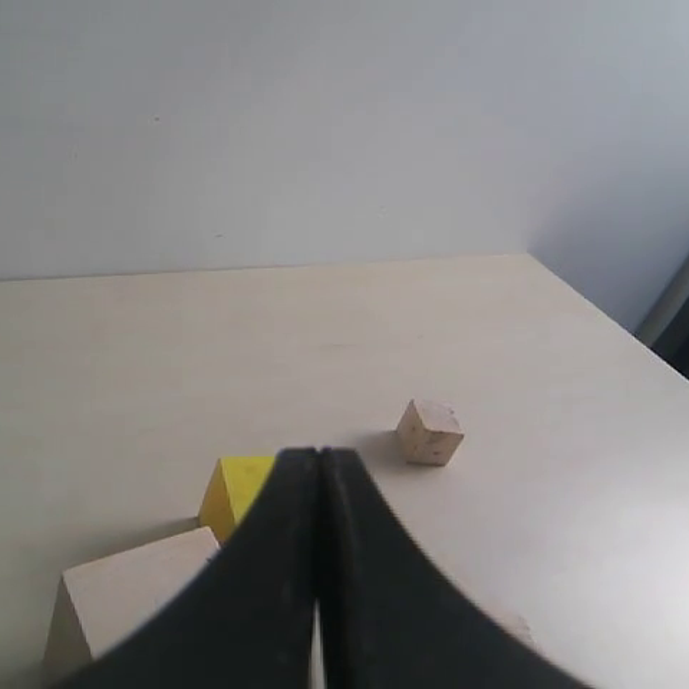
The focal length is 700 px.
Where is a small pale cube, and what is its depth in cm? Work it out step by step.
Location: (429, 434)
Edge pixels: (396, 426), (461, 442)
Apparent span = sqrt((461 - 396)^2 + (442 - 426)^2) = 67 px
Real span ≈ 5.8 cm
Depth = focal length * real span / apparent span = 700 * 5.8 / 67 = 60.6 cm
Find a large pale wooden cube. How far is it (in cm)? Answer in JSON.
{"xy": [127, 594], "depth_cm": 34.5}
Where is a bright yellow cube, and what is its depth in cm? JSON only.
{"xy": [236, 491], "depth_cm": 44.0}
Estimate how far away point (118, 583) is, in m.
0.348
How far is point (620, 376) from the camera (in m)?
0.856
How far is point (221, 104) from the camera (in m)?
0.647
